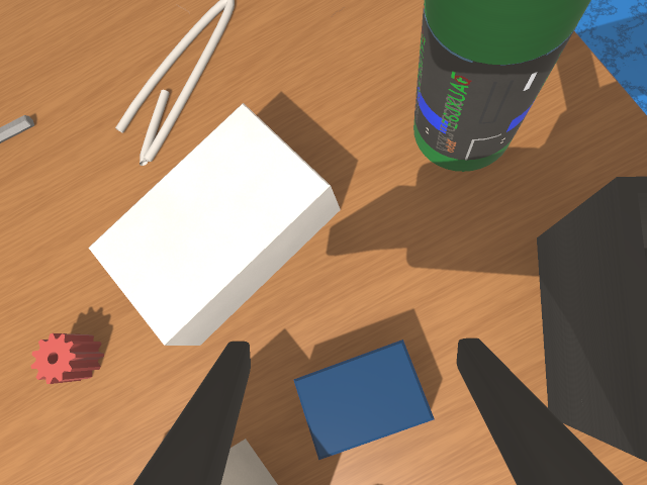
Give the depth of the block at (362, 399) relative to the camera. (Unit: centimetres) I'd estimate 18.9 cm.
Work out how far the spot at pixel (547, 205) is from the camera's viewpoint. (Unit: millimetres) About 218 mm from the camera.
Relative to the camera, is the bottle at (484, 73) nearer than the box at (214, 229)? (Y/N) Y
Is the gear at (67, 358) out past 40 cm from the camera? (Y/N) N
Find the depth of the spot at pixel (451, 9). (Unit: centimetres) 13.2 cm, roughly.
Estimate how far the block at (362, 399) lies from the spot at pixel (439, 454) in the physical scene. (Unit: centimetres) I'd say 4.8 cm.
